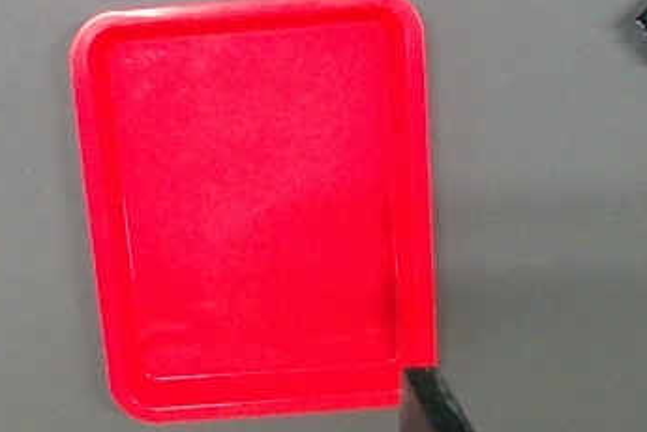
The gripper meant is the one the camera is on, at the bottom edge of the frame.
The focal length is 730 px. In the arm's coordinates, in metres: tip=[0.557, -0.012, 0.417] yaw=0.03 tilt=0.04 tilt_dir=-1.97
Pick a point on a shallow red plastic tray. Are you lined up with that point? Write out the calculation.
Shallow red plastic tray: at (254, 128)
Spot straight below the gripper: (233, 153)
Offset right in the picture ≈ 0.017 m
Offset up in the picture ≈ 0.020 m
Picture right, in the arm's axes = (cos(yaw), sin(yaw)) = (cos(0.03), sin(0.03)) = (1.000, 0.030)
Picture up, in the arm's axes = (-sin(yaw), cos(yaw)) = (-0.030, 1.000)
Move = offset right × picture right + offset up × picture up = 0.017 × (1.000, 0.030) + 0.020 × (-0.030, 1.000) = (0.016, 0.021) m
Goal = tip + move = (0.557, -0.012) + (0.016, 0.021) = (0.573, 0.009) m
Distance to move = √(0.016² + 0.021²) = 0.026 m
Lined up (within 0.02 m)? 0.026 ≥ 0.02, so no
